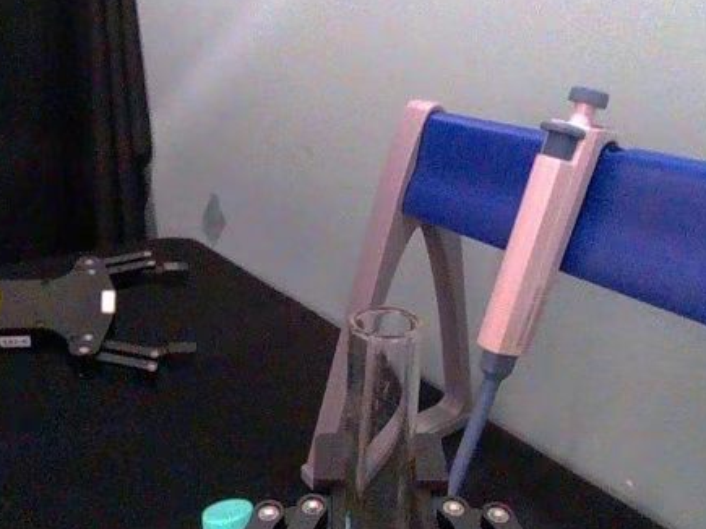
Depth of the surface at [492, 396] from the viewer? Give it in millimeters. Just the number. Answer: 343
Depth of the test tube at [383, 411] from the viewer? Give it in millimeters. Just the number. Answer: 139
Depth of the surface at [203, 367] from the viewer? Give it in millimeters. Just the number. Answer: 614
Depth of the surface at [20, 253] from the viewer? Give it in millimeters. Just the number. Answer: 968
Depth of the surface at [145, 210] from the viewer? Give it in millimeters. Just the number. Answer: 1052
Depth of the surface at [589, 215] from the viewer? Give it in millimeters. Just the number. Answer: 318
